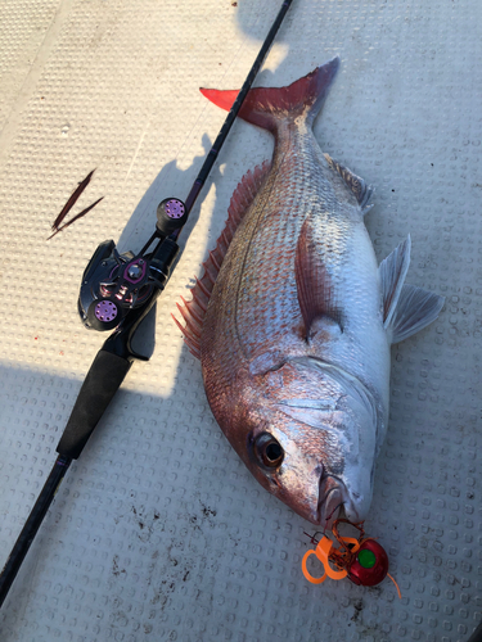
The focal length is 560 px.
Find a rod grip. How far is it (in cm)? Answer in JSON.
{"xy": [93, 401], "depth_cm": 43.0}
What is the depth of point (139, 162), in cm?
52.0
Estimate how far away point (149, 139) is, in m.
0.53
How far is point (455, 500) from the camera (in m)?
0.38
